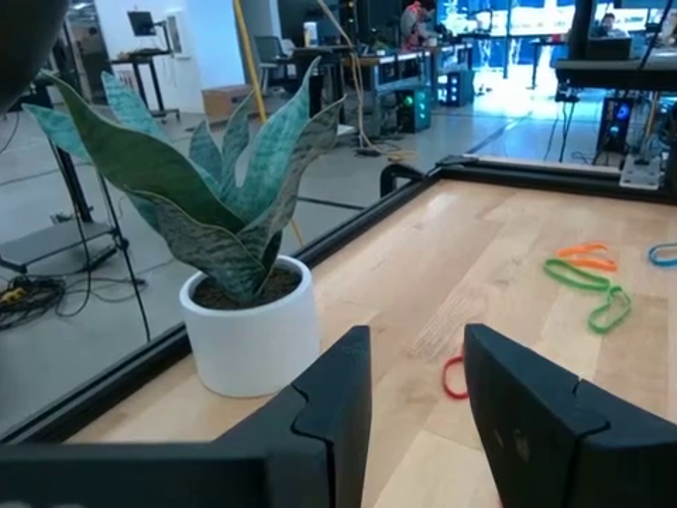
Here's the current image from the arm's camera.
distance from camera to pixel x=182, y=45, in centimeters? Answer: About 486.5 centimeters from the camera.
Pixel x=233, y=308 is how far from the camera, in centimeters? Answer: That's 33.3 centimeters.
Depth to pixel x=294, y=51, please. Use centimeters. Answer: The camera is 446.9 centimeters from pixel x=294, y=51.
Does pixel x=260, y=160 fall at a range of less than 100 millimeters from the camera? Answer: Nope.
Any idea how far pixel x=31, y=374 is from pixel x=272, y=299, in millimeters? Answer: Estimated: 1863 millimeters.
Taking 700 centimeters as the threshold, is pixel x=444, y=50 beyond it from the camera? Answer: Nope.
